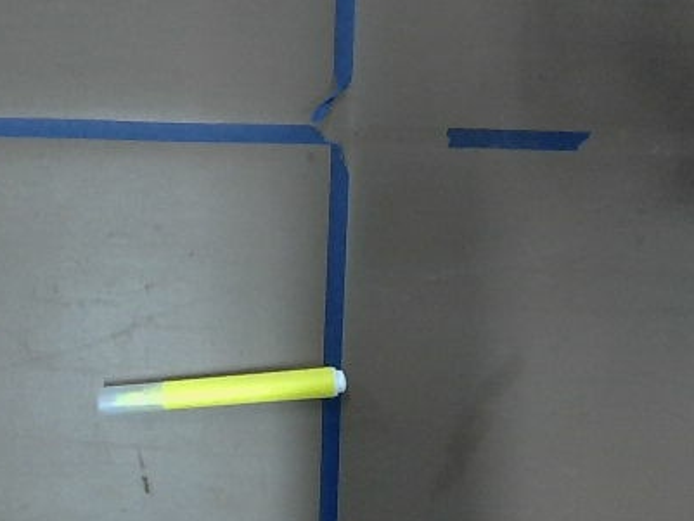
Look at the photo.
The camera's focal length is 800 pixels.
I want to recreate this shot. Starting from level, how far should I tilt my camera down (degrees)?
Around 81 degrees.
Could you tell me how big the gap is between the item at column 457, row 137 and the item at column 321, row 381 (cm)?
Around 13 centimetres.
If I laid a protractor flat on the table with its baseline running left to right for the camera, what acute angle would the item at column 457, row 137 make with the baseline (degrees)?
Around 1 degree.
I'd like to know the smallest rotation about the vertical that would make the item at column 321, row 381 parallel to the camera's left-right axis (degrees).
Around 5 degrees.
